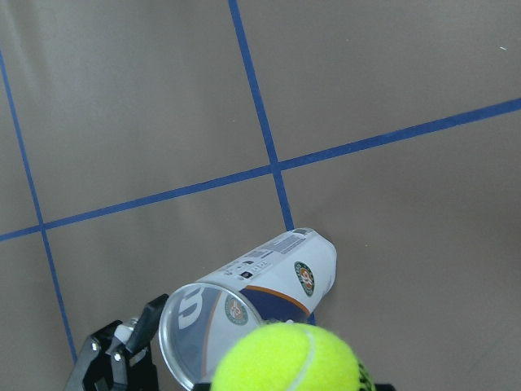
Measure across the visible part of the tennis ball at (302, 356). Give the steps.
True size ≈ 4.8 cm
Edge pixels: (224, 356), (356, 356)
Size in the image = 356 - 224 = 132 px
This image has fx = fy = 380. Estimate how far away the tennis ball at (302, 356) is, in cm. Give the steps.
Distance from the camera = focal length * true size / size in the image = 380 * 4.8 / 132 = 13.8 cm
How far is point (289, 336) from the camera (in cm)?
13.8
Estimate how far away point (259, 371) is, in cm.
12.8
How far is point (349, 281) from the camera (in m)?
0.407
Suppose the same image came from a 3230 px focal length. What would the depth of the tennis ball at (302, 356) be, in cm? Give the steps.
Distance from the camera = focal length * true size / size in the image = 3230 * 4.8 / 132 = 117.5 cm
